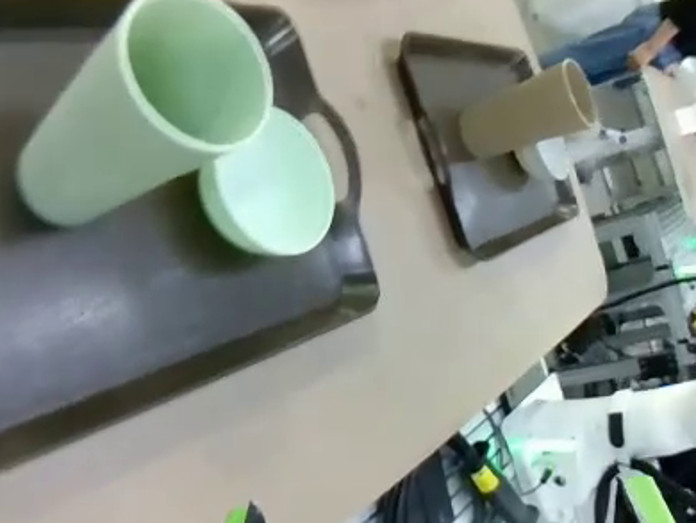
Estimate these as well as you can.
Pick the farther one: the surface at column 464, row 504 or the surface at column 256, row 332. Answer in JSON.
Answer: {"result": "surface at column 464, row 504"}
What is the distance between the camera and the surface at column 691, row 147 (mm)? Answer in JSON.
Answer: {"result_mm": 2345}
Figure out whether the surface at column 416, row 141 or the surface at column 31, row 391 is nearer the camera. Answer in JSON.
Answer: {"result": "surface at column 31, row 391"}
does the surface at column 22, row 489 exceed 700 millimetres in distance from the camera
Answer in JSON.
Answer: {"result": false}
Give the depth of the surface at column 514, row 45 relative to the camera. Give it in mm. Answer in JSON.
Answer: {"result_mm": 1047}
